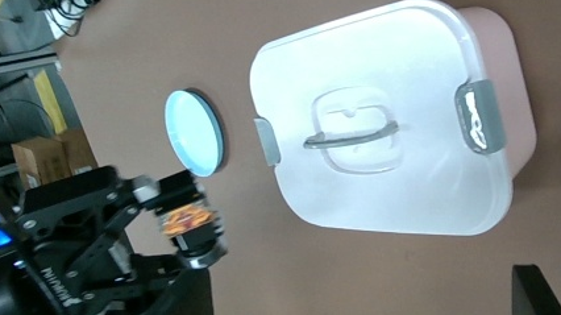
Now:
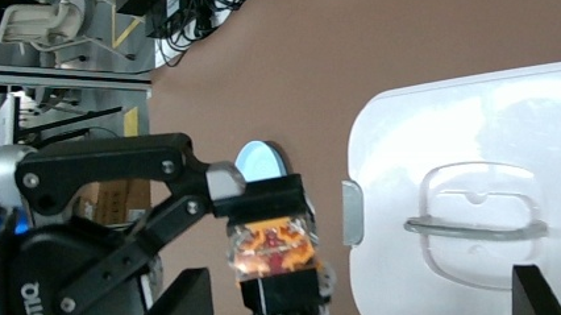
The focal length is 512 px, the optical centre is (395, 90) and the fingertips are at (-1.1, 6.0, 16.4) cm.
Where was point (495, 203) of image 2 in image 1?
[363, 114]
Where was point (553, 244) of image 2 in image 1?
[403, 135]
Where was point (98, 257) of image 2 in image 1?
[82, 247]
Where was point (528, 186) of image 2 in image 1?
[380, 98]
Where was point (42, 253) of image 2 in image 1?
[48, 252]
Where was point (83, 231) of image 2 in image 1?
[67, 235]
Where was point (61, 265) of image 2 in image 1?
[61, 255]
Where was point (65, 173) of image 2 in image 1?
[49, 215]
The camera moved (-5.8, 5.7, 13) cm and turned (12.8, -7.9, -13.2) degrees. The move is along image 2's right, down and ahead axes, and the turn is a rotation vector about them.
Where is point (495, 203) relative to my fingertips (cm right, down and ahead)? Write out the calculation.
In image 1: (363, 114)
Lens distortion: small
Corrected for the turn = (363, 114) rotated by (-12.8, 7.9, 13.2) degrees = (415, 231)
Parallax in x = 415 - 495 = -80 px
Pixels from centre = 415 - 395 = 20 px
Depth = (focal length · move right - pixels from centre · move ahead) / parallax = (512 · (-5.8) - 20 · 13) / (-80) = (-2969.6 - 260) / (-80) = -3229.6 / (-80) = 40.4 cm
Right of the camera = (x - centre x) · depth / focal length = (495 - 395) · 40.4 / 512 = 7.9 cm
Down from the camera = (y - centre y) · depth / focal length = (203 - 90) · 40.4 / 512 = 8.9 cm
Offset = (right, down, depth) - fingertips = (7.9, 8.9, 40.4) - (-1.1, 6.0, 16.4) = (9.0, 2.9, 24.0) cm
If I closed now, would that point be between the fingertips? no
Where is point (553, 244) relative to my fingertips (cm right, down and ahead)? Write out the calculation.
In image 1: (403, 135)
Lens distortion: small
Corrected for the turn = (403, 135) rotated by (-12.8, 7.9, 13.2) degrees = (451, 264)
Parallax in x = 451 - 553 = -102 px
Pixels from centre = 451 - 395 = 56 px
Depth = (focal length · move right - pixels from centre · move ahead) / parallax = (512 · (-5.8) - 56 · 13) / (-102) = (-2969.6 - 728) / (-102) = -3697.6 / (-102) = 36.3 cm
Right of the camera = (x - centre x) · depth / focal length = (553 - 395) · 36.3 / 512 = 11.2 cm
Down from the camera = (y - centre y) · depth / focal length = (244 - 90) · 36.3 / 512 = 10.9 cm
Offset = (right, down, depth) - fingertips = (11.2, 10.9, 36.3) - (-1.1, 6.0, 16.4) = (12.3, 4.9, 19.9) cm
If I closed now, would that point be between the fingertips? no
